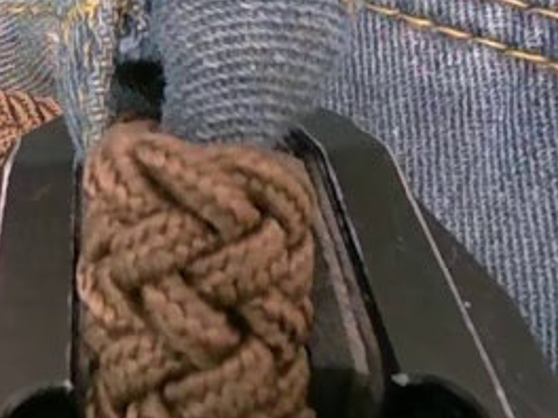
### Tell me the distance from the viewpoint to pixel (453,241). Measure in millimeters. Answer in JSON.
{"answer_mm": 72}

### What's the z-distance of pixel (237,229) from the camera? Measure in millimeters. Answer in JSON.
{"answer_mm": 64}

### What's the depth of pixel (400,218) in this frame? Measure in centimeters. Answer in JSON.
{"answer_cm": 7.2}

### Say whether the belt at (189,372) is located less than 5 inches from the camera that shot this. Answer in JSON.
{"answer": true}

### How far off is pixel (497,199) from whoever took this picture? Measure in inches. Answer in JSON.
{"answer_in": 3.7}

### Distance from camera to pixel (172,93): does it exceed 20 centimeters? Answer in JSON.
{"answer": false}

